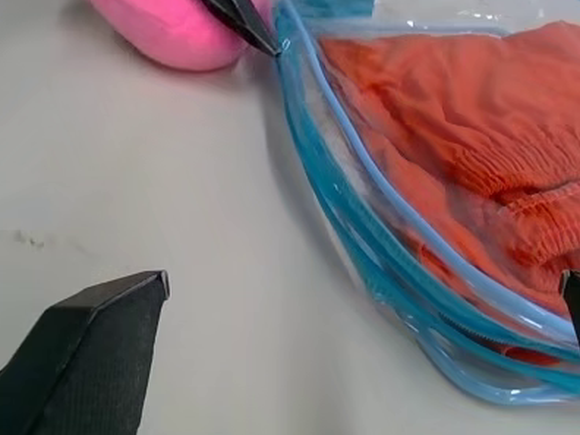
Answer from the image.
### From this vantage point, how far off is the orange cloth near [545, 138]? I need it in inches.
9.4 inches

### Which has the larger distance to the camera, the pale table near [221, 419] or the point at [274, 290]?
The point at [274, 290]

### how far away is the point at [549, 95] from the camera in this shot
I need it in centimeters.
26.3 centimeters

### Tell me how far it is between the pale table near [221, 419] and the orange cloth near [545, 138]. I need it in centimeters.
17.1 centimeters

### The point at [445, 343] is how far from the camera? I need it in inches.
7.9 inches

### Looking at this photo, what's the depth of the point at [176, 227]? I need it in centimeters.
22.9 centimeters

